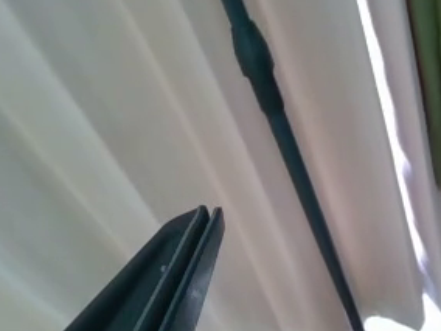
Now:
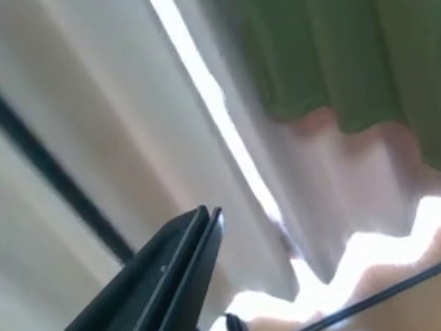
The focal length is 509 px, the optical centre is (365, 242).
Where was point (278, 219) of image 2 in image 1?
[421, 261]
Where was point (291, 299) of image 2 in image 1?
[417, 327]
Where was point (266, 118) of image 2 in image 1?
[435, 187]
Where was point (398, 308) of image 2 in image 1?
out of view
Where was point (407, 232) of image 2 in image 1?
out of view
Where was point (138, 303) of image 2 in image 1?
on the gripper
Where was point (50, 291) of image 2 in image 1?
[238, 308]
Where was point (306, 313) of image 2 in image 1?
out of view
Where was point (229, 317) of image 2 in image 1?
out of view
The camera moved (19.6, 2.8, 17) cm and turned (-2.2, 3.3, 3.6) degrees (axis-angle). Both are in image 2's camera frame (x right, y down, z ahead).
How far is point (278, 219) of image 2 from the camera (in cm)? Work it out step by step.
Same point in image 1: (421, 261)
Lens distortion: small
Without the rotation = (421, 261) rotated by (2.2, -3.3, -3.6) degrees = (392, 239)
Parallax in x = 392 − 278 = 114 px
Pixels from centre = 392 − 365 = 27 px
Depth = (focal length × move right − pixels from centre × move ahead) ÷ parallax = (509 × 19.6 − 27 × 17) ÷ 114 = (9976.4 − 459) ÷ 114 = 9517.4 ÷ 114 = 83.5 cm
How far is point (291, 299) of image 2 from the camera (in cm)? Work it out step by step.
Same point in image 1: (417, 327)
Lens distortion: small
Without the rotation = (417, 327) rotated by (2.2, -3.3, -3.6) degrees = (392, 304)
Parallax in x = 392 − 291 = 101 px
Pixels from centre = 392 − 365 = 27 px
Depth = (focal length × move right − pixels from centre × move ahead) ÷ parallax = (509 × 19.6 − 27 × 17) ÷ 101 = (9976.4 − 459) ÷ 101 = 9517.4 ÷ 101 = 94.2 cm
